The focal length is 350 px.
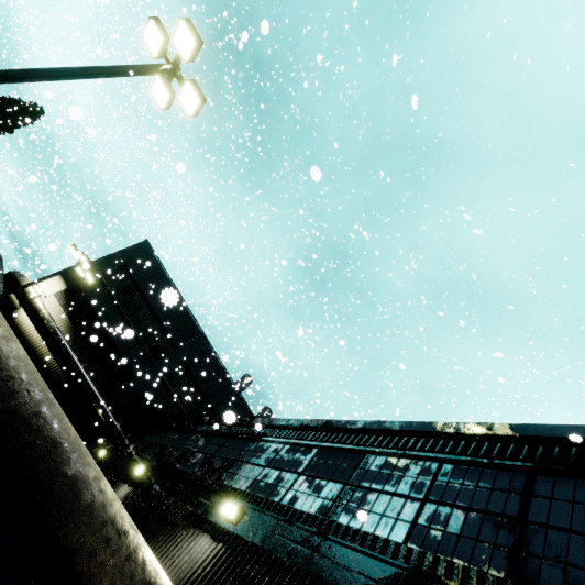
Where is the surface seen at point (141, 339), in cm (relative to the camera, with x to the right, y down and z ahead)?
(-1030, 313, 2335)

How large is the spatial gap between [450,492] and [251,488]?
413cm

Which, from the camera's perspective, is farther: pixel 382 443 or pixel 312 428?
pixel 312 428

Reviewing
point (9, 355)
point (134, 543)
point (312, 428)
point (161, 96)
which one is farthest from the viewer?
point (161, 96)

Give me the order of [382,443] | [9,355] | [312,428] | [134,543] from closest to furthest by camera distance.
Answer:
[9,355] < [134,543] < [382,443] < [312,428]

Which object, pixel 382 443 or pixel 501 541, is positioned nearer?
pixel 501 541

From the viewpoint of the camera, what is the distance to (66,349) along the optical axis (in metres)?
19.2

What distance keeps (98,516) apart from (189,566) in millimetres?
2838

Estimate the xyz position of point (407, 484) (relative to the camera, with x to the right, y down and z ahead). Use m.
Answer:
(1.67, 2.82, 5.45)

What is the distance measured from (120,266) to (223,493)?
791 inches

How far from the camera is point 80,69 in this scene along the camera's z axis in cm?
705

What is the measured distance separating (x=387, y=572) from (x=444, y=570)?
2.13ft

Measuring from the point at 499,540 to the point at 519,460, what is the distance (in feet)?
3.41

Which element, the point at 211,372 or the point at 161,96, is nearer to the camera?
the point at 161,96

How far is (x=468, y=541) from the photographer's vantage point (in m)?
4.24

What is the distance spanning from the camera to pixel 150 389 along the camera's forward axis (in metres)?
22.8

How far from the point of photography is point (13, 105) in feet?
102

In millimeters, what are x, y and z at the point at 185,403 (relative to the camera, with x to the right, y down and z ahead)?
(-7460, 7547, 24107)

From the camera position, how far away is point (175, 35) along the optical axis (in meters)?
8.07

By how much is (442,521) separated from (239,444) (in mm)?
6190

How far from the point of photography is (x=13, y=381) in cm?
388

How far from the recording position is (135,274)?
948 inches

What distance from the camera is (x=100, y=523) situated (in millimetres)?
4067
